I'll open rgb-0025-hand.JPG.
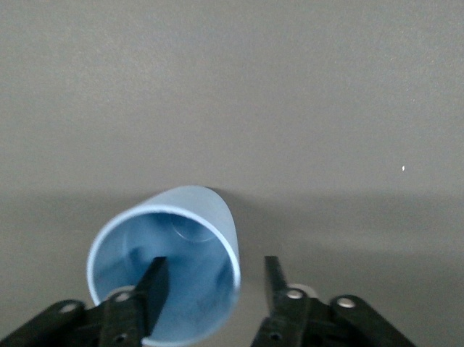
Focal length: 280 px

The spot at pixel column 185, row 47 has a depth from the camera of 22 cm.
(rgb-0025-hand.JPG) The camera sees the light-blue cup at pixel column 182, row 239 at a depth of 24 cm.
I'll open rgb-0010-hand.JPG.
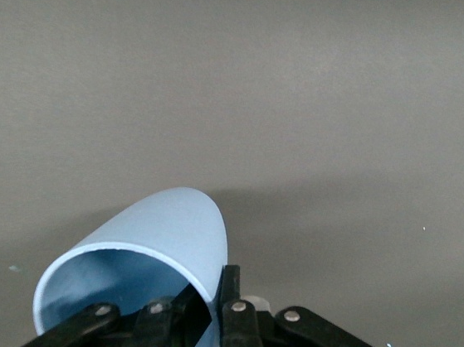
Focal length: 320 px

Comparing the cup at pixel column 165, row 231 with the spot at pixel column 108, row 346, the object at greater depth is the cup at pixel column 165, row 231.
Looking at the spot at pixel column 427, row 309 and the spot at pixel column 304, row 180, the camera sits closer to the spot at pixel column 304, row 180.
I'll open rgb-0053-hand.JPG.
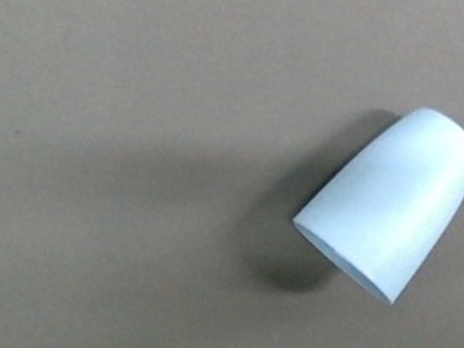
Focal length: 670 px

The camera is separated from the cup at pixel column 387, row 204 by 36 cm.
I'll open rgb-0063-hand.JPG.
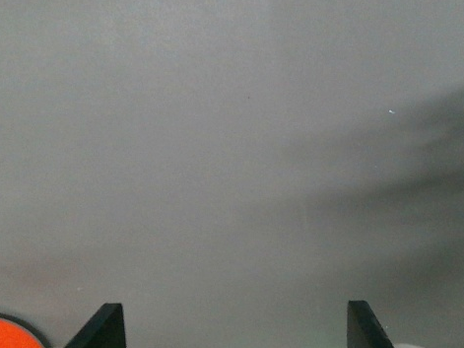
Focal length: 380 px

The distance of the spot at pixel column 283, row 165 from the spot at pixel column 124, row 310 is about 36 cm.
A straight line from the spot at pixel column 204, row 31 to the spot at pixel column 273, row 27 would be 9 cm long.
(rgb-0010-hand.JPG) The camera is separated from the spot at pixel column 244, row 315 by 11 cm.
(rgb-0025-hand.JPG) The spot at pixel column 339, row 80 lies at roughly 22 cm from the camera.
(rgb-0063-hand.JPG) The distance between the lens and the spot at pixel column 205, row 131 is 53 cm.
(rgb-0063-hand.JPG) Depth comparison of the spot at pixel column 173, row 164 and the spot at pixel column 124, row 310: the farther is the spot at pixel column 124, row 310.
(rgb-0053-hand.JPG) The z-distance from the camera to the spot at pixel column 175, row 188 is 40 cm.
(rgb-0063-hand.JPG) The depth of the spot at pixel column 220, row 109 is 52 cm.
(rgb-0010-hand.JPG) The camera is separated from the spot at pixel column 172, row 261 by 13 cm.
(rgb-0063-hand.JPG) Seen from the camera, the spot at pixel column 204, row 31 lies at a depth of 49 cm.
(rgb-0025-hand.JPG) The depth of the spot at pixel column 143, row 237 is 20 cm.
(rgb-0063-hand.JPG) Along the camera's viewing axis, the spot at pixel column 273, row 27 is 48 cm out.
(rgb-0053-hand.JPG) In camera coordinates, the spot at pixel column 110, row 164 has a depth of 38 cm.
